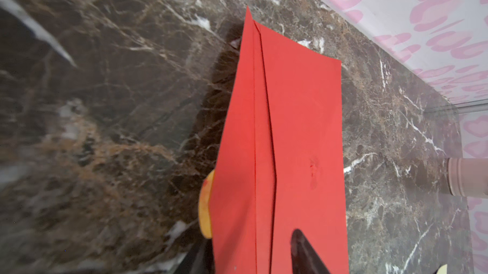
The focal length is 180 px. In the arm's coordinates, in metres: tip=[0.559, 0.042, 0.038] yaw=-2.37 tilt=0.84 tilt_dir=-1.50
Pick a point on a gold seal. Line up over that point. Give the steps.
Gold seal: pixel (205, 205)
Going straight down, the gripper lands at: (238, 231)
Offset right in the picture ≈ -0.019 m
Offset up in the picture ≈ 0.016 m
Picture right, in the arm's axes = (cos(yaw), sin(yaw)) = (cos(-2.37), sin(-2.37)) = (-0.717, -0.697)
Picture up, in the arm's axes = (-sin(yaw), cos(yaw)) = (0.697, -0.717)
Move = offset right × picture right + offset up × picture up = -0.019 × (-0.717, -0.697) + 0.016 × (0.697, -0.717) = (0.025, 0.002) m
Goal = tip + move = (0.559, 0.042) + (0.025, 0.002) = (0.584, 0.044) m
Distance to move = √(0.025² + 0.002²) = 0.025 m
Already lined up (within 0.02 m)? 0.025 ≥ 0.02, so no
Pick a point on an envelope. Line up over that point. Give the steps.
Envelope: pixel (301, 116)
Going straight down, the gripper lands at: (238, 231)
Offset right in the picture ≈ 0.058 m
Offset up in the picture ≈ 0.073 m
Picture right, in the arm's axes = (cos(yaw), sin(yaw)) = (cos(-2.37), sin(-2.37)) = (-0.717, -0.697)
Picture up, in the arm's axes = (-sin(yaw), cos(yaw)) = (0.697, -0.717)
Move = offset right × picture right + offset up × picture up = 0.058 × (-0.717, -0.697) + 0.073 × (0.697, -0.717) = (0.009, -0.093) m
Goal = tip + move = (0.559, 0.042) + (0.009, -0.093) = (0.568, -0.051) m
Distance to move = √(0.009² + (-0.093)²) = 0.093 m
Already lined up (within 0.02 m)? 0.093 ≥ 0.02, so no
